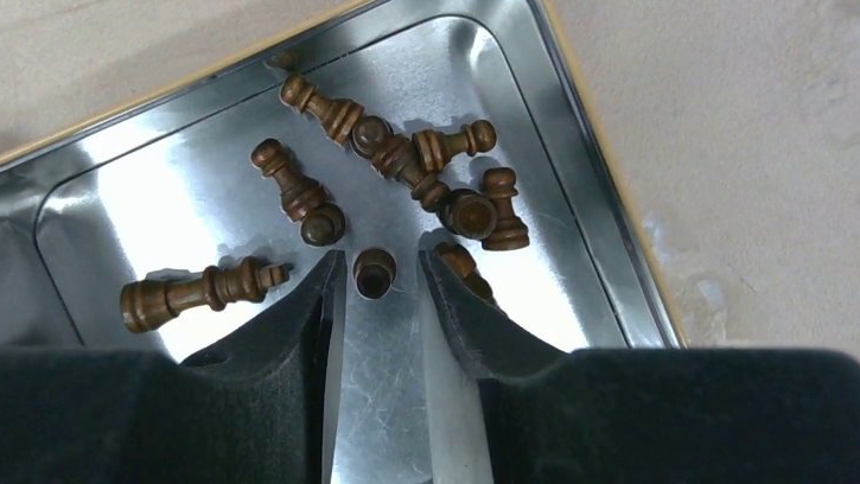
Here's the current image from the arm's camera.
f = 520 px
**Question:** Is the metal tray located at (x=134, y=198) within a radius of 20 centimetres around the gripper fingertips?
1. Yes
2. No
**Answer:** 1.

